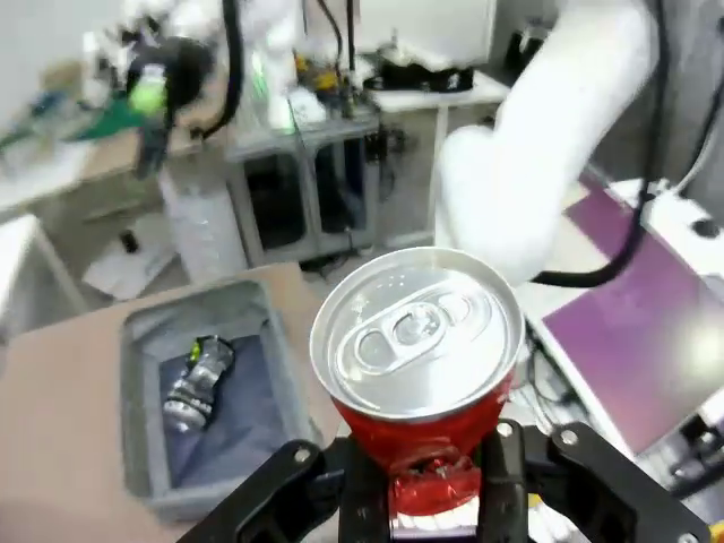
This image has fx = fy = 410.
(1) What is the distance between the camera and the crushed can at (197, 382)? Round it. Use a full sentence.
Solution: The crushed can at (197, 382) has a depth from the camera of 48 cm.
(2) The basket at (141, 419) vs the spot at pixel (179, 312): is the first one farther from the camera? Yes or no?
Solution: no
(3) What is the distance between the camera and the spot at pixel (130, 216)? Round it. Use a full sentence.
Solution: The range from the camera to the spot at pixel (130, 216) is 227 cm.
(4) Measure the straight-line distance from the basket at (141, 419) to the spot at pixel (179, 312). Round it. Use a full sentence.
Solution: The spot at pixel (179, 312) lies at a distance from the basket at (141, 419) of about 16 cm.
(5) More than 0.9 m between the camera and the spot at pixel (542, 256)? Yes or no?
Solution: no
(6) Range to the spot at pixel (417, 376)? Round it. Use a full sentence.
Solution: The spot at pixel (417, 376) is at a depth of 9 cm.
